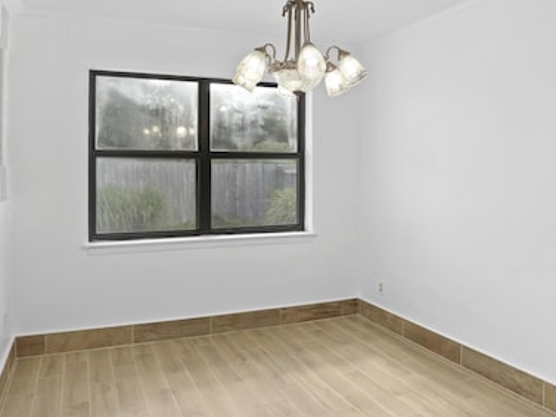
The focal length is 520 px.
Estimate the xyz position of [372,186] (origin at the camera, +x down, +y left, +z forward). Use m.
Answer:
(-0.20, -0.82, 4.52)

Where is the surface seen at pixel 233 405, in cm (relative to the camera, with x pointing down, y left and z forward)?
(111, 25, 295)

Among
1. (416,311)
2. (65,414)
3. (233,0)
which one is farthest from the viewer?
(416,311)

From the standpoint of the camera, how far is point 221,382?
326 centimetres

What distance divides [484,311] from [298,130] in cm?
214

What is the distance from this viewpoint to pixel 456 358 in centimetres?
360

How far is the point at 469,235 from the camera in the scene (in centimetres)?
349

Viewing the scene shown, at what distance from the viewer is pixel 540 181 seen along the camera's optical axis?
2966mm

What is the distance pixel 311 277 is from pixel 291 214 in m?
0.58

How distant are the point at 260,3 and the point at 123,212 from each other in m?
1.89

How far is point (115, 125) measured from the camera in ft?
13.0

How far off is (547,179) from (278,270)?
2.22 metres

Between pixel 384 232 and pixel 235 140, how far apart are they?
1476 mm

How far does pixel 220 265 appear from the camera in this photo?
4.19 meters

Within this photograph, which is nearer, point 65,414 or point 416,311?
point 65,414

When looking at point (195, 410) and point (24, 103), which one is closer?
point (195, 410)

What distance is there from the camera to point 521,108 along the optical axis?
3063mm

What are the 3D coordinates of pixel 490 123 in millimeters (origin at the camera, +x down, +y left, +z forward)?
(-545, -1342, 3287)

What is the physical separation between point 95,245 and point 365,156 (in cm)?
239

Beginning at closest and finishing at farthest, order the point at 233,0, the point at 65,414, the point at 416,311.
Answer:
the point at 65,414 < the point at 233,0 < the point at 416,311

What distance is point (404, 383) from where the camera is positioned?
10.8 feet

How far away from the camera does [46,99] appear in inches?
142

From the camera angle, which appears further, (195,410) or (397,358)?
(397,358)
